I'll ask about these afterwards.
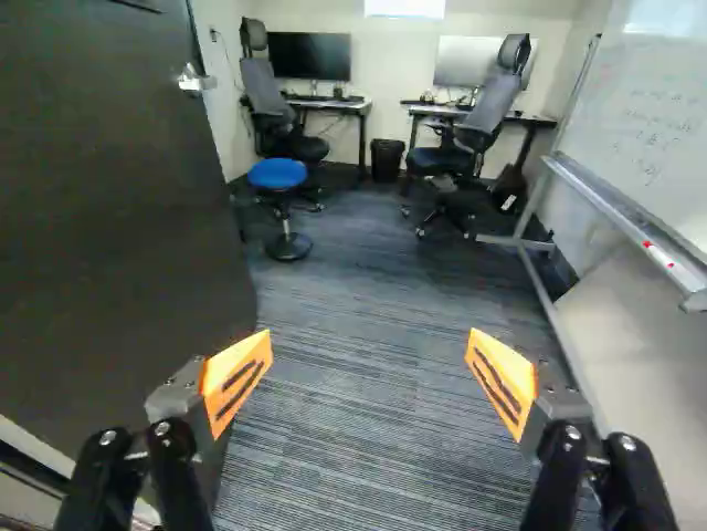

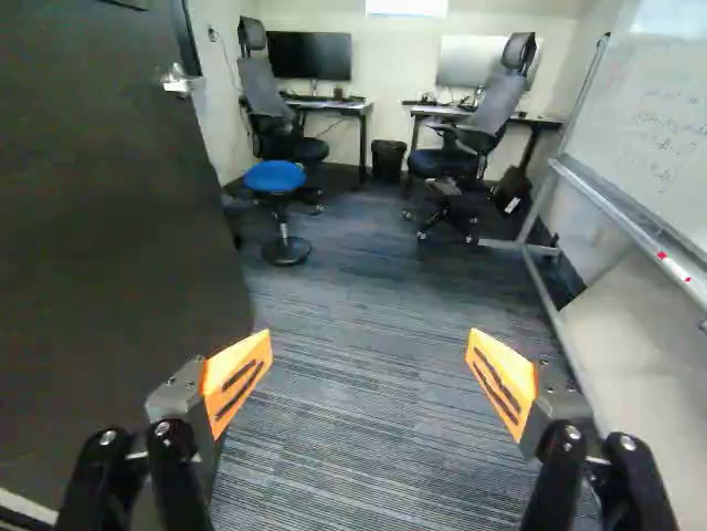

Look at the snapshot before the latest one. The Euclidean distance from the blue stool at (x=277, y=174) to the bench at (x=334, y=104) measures 1.49 m.
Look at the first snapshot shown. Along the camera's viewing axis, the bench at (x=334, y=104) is 2.47 m out.
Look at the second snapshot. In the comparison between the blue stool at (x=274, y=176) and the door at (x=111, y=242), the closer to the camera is the door.
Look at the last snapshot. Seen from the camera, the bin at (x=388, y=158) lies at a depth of 2.85 m.
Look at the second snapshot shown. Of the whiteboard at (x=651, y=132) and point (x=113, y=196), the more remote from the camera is the whiteboard at (x=651, y=132).
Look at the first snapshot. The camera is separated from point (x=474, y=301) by 1.51 m.
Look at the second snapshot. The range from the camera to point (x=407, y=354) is 1.22 m.
